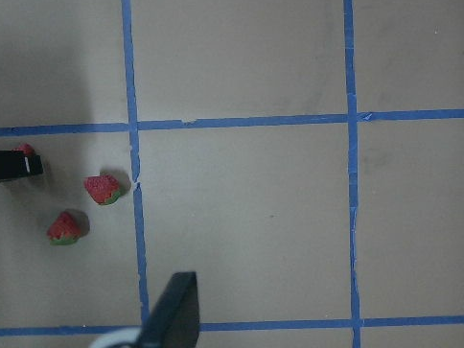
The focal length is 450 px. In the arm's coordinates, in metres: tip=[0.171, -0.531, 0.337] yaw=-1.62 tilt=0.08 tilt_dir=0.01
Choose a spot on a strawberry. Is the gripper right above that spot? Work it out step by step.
Strawberry: pixel (102, 187)
Spot straight below the gripper: (312, 165)
Gap right in the picture ≈ -0.225 m
Gap up in the picture ≈ -0.016 m
Picture right, in the arm's axes = (cos(yaw), sin(yaw)) = (cos(-1.62), sin(-1.62)) = (-0.049, -0.999)
Picture up, in the arm's axes = (-sin(yaw), cos(yaw)) = (0.999, -0.049)
Move = gap right · picture right + gap up · picture up = -0.225 · (-0.049, -0.999) + (-0.016) · (0.999, -0.049) = (-0.005, 0.226) m
Target = tip + move = (0.171, -0.531) + (-0.005, 0.226) = (0.166, -0.305) m
Length of the move = √((-0.005)² + 0.226²) = 0.226 m
Lined up (within 0.02 m)? 0.226 ≥ 0.02, so no
